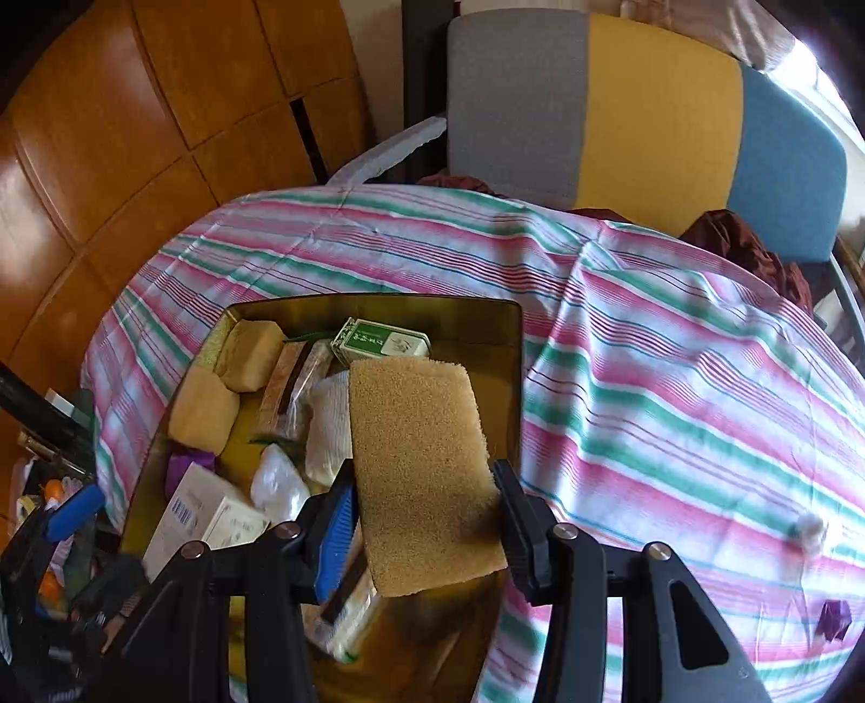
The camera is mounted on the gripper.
the sponge breadth - 42 mm.
depth to the sponge - 98 mm.
